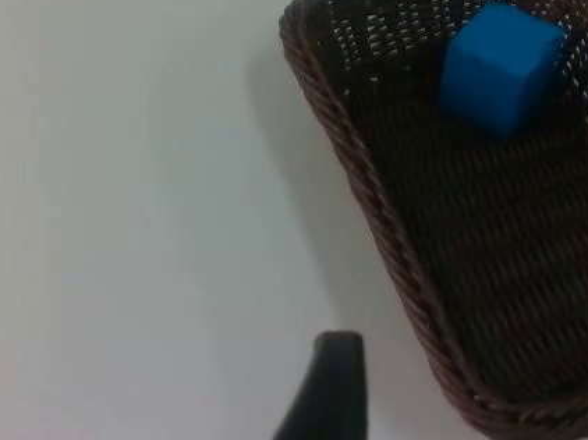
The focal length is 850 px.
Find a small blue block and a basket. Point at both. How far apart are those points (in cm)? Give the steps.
Small blue block: at (499, 66), depth ≈ 47.5 cm
Basket: at (567, 261), depth ≈ 46.1 cm
Difference across the image ≈ 11.2 cm
Depth difference = 47.5 − 46.1 = 1.4 cm
Total distance = √(difference across the image² + depth difference²) = √(11.2² + 1.4²) = 11.3 cm
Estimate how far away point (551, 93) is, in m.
0.533
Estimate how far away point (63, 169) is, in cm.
50.9
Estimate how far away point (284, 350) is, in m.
0.433
